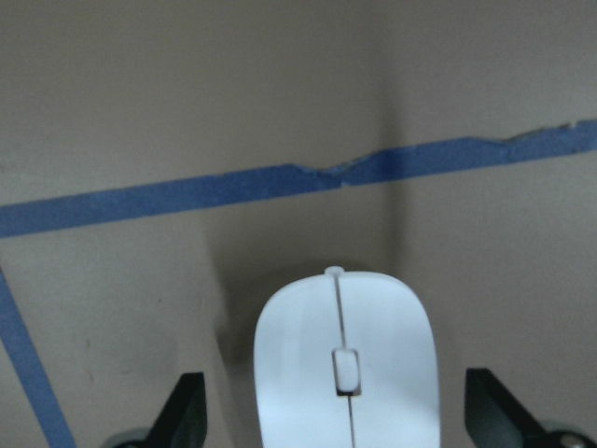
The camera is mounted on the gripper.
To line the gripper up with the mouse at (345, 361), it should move 0.002 metres to the right and 0.020 metres up.
